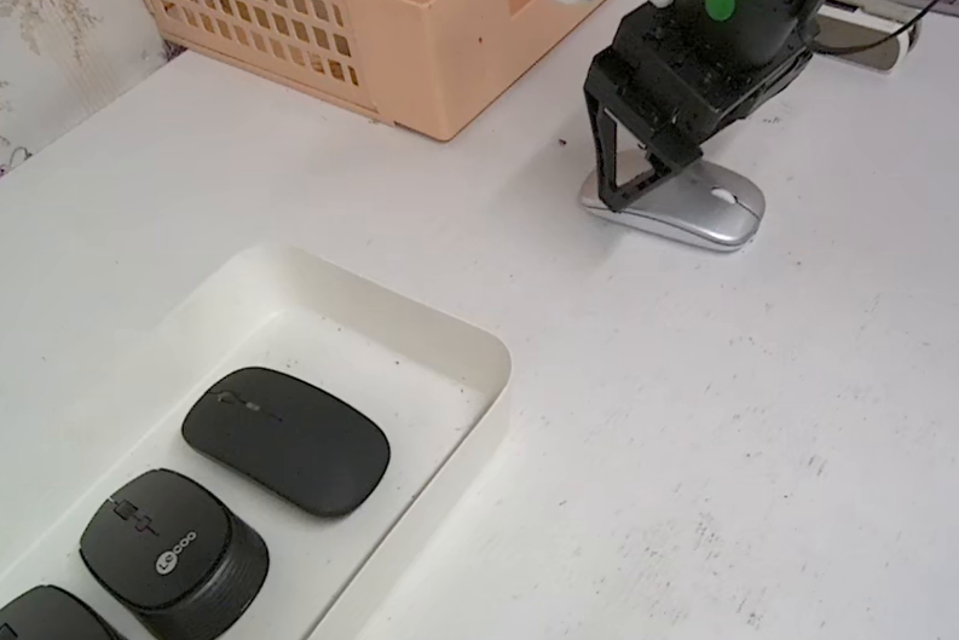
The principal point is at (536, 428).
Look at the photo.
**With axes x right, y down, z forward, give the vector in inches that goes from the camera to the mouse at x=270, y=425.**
(-5.0, -0.1, 15.8)

